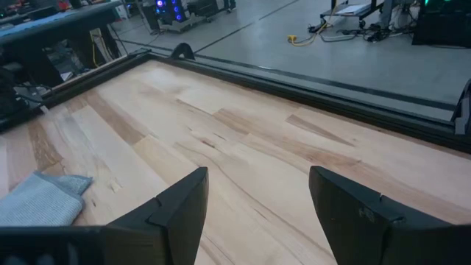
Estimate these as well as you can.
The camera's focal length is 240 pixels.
[request] up or down in the picture so the gripper points at the grey cloth seen at (45, 202)
[reply] Down.
[request] In which direction and by how much should the end effector translate sideways to align with the black frame rail seen at (445, 132)?
[reply] 21 centimetres right.
[request] In this wrist-cam shot, is the grey cloth seen at (45, 202) on the left or the right side of the fingers?
[reply] Left.
